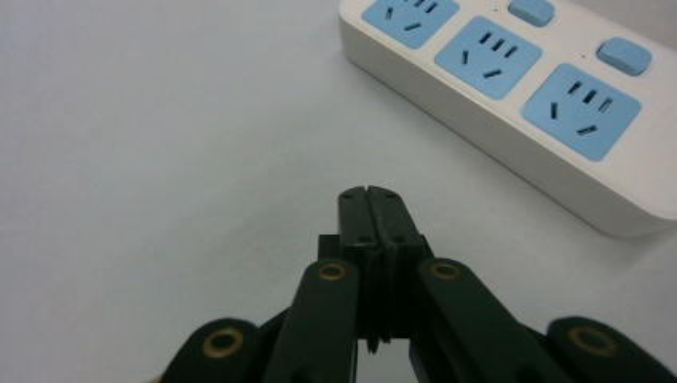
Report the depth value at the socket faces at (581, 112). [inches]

That's 5.3 in.

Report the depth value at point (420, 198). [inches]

That's 6.3 in.

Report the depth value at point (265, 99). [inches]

That's 7.4 in.

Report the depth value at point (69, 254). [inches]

That's 6.5 in.

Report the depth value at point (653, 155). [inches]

That's 5.0 in.

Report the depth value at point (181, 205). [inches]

That's 6.7 in.

